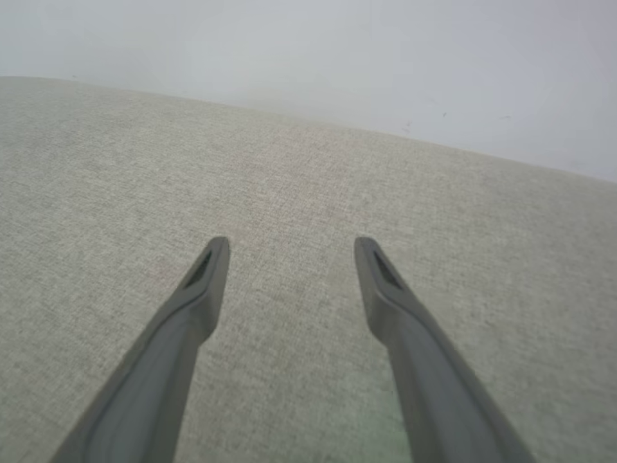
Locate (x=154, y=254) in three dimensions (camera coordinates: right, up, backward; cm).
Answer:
(-7.5, -1.1, -14.8)

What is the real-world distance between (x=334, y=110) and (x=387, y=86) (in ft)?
0.25

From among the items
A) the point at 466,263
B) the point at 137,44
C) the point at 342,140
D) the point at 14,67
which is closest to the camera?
the point at 466,263

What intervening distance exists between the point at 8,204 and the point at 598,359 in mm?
300

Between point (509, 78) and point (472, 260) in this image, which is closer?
point (472, 260)

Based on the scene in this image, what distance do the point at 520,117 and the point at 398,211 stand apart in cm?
29.9

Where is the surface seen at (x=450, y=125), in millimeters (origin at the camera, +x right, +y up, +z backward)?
(178, 135, -404)

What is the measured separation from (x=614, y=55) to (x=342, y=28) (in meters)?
0.28

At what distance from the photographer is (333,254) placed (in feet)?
0.51

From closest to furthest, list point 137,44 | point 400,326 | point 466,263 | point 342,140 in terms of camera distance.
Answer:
1. point 400,326
2. point 466,263
3. point 342,140
4. point 137,44

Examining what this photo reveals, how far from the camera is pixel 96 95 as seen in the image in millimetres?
319

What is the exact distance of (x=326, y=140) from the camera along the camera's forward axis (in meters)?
0.25

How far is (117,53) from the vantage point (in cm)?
50.4

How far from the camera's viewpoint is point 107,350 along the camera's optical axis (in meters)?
0.11

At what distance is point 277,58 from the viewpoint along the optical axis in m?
0.42

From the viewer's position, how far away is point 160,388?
0.06 metres

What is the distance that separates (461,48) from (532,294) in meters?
0.32

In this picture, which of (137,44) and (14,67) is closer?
(137,44)

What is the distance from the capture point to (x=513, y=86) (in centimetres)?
35.6

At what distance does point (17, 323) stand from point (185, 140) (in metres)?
0.16

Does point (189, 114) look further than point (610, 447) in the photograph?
Yes

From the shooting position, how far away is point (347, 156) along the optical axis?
9.15 inches

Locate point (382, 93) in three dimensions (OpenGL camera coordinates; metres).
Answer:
(0.095, 0.178, -0.407)
